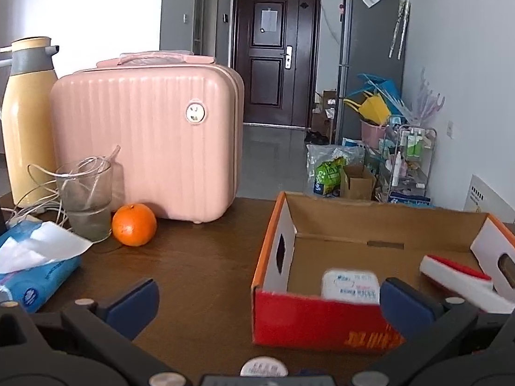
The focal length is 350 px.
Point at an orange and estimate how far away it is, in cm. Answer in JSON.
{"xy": [133, 222], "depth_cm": 44.1}
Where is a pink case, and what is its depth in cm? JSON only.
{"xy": [175, 117], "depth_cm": 45.3}
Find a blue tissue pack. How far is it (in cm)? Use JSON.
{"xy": [30, 287], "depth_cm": 29.6}
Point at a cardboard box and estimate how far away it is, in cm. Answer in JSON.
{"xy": [312, 237], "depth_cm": 50.7}
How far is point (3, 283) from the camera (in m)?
0.268
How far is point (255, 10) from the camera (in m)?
4.216
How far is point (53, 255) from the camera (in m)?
0.323
